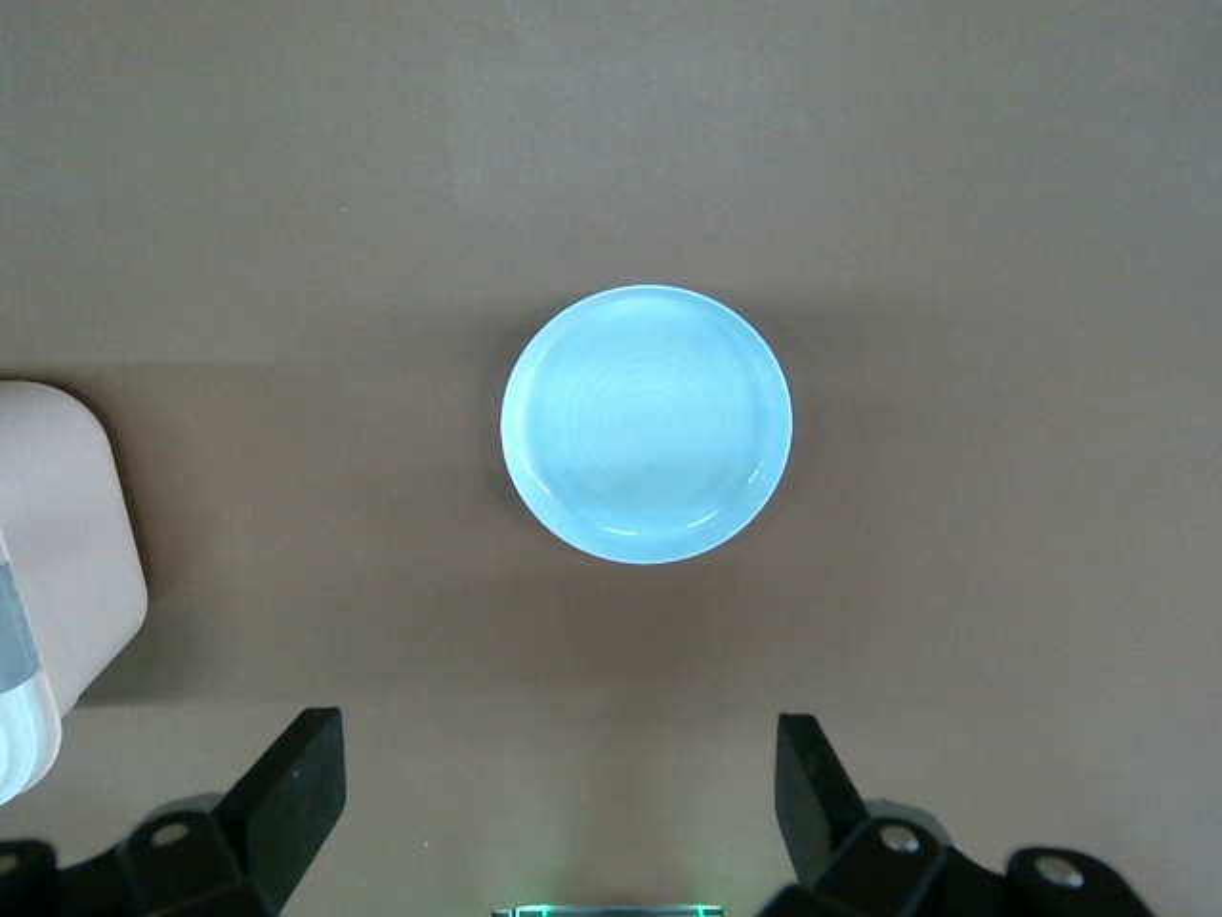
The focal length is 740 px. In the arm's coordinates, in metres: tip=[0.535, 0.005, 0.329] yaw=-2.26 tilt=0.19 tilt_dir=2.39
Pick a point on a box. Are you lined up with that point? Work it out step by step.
Box: pixel (56, 554)
Spot straight below the gripper: (599, 399)
Gap right in the picture: about -0.305 m
Gap up in the picture: about -0.067 m
Picture right, in the arm's axes = (cos(yaw), sin(yaw)) = (cos(-2.26), sin(-2.26)) = (-0.636, -0.772)
Picture up, in the arm's axes = (-sin(yaw), cos(yaw)) = (0.772, -0.636)
Move = gap right * picture right + gap up * picture up = -0.305 * (-0.636, -0.772) + (-0.067) * (0.772, -0.636) = (0.142, 0.278) m
New position = tip + move = (0.535, 0.005) + (0.142, 0.278) = (0.677, 0.283) m
Distance to move = sqrt(0.142^2 + 0.278^2) = 0.312 m
Lined up (within 0.02 m)? 0.312 >= 0.02, so no
